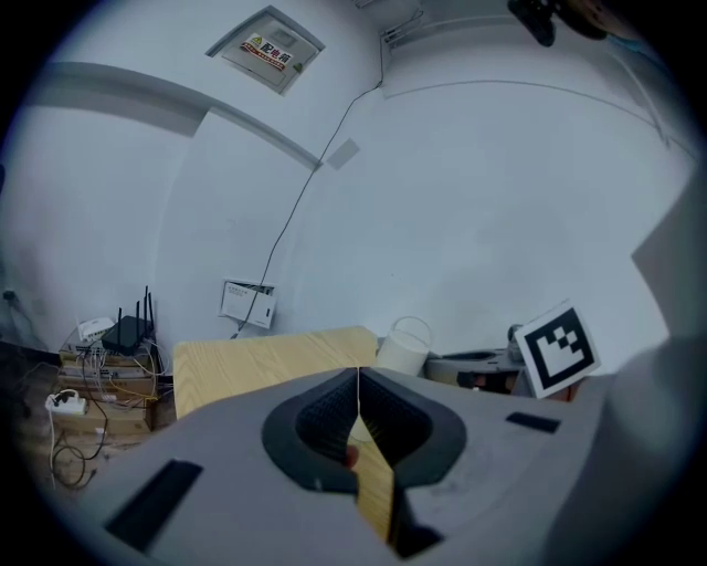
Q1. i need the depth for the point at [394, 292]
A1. 615 millimeters

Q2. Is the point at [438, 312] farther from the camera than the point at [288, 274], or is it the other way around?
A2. The point at [288, 274]

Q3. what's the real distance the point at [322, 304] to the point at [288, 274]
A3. 310 millimeters

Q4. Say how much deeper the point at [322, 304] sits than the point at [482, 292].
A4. 409 millimeters

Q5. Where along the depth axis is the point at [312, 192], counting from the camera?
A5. 918 millimeters

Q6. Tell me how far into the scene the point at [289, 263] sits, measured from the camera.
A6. 964 millimeters

